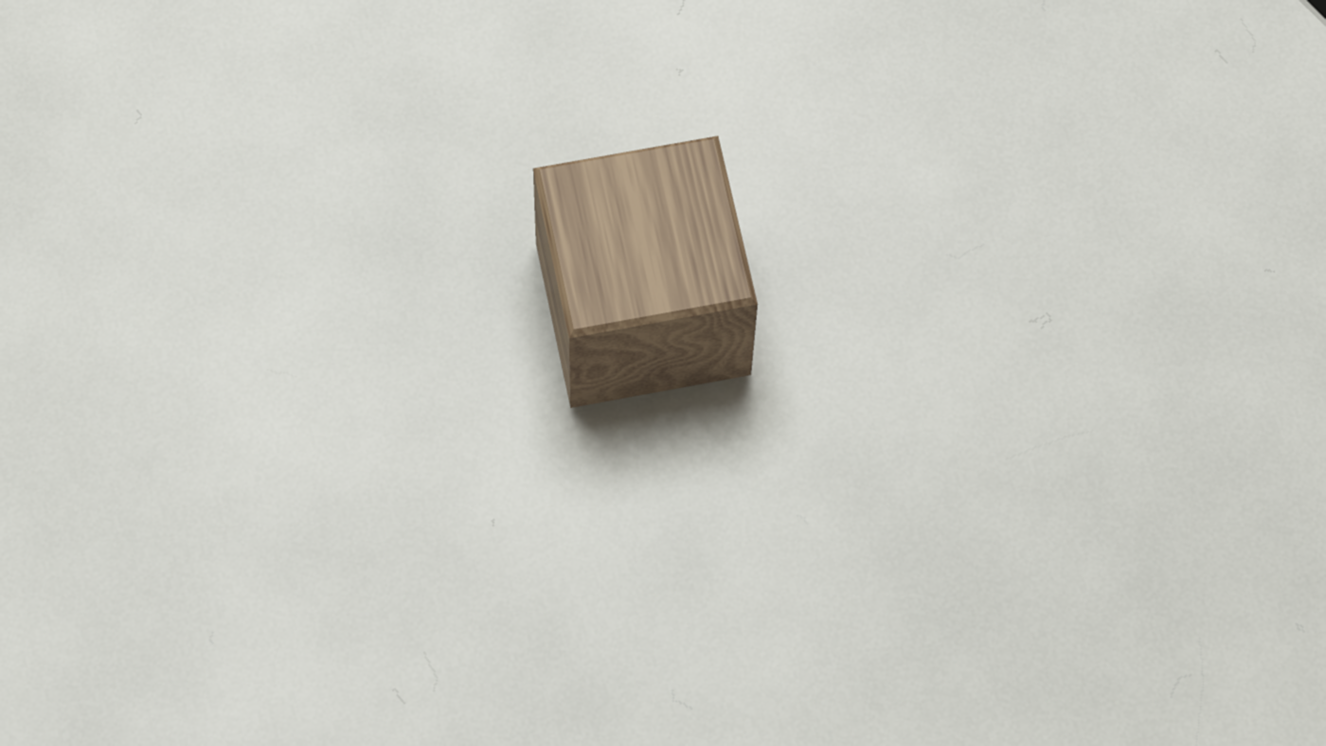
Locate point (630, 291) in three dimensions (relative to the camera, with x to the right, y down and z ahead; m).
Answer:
(-0.005, -0.013, 0.580)

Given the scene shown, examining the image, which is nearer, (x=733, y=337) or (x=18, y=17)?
(x=733, y=337)

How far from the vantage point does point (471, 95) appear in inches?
24.63

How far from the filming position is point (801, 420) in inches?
23.76

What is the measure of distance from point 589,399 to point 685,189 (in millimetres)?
39

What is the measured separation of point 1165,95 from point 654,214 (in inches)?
3.83

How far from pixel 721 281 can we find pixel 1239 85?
105 mm

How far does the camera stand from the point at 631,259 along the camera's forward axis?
58.2cm

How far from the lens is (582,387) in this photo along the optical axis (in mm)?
596

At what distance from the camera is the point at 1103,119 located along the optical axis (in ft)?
2.053

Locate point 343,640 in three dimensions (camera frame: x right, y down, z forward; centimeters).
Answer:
(-5.0, 4.2, 58.8)

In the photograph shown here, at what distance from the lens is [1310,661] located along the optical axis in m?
0.589

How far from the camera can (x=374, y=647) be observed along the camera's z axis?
58.7 cm

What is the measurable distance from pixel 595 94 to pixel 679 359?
56mm

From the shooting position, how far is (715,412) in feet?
1.981

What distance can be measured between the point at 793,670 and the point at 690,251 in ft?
0.220

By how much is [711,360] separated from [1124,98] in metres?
0.087

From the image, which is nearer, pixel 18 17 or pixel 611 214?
pixel 611 214

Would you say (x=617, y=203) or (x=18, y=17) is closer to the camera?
(x=617, y=203)

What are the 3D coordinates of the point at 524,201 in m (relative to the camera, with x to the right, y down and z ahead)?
(-0.023, -0.028, 0.618)

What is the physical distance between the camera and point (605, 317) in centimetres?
57.8
